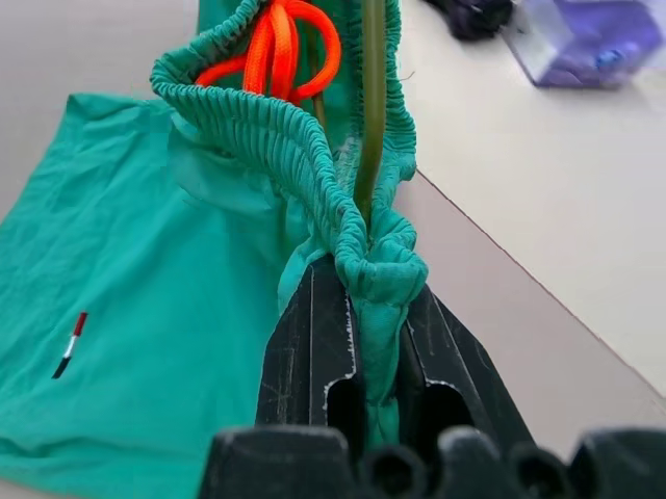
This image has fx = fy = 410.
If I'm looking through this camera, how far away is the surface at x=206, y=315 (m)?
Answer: 0.230 metres
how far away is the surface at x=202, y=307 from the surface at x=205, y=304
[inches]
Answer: 0.1 inches
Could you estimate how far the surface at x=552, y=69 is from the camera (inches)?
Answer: 15.5 inches
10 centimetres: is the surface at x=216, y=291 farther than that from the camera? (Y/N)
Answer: Y
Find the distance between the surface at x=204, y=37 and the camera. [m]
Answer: 0.119 metres
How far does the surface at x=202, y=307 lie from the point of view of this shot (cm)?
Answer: 23.2 centimetres
